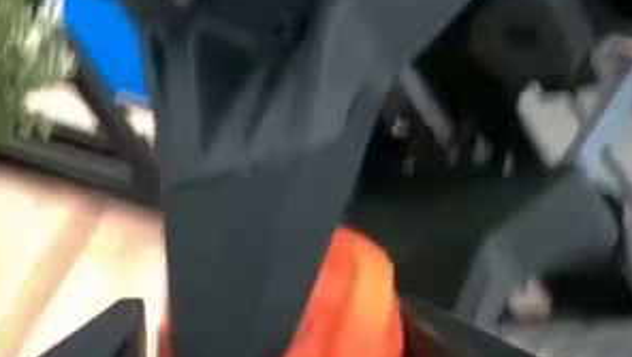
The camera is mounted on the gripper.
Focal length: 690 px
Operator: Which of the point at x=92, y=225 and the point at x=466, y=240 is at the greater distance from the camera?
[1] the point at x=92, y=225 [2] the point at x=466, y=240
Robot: 1
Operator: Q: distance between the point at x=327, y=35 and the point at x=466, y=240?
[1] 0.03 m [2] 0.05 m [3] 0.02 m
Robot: 2
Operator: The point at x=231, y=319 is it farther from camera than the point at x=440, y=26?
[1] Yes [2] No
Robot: 2
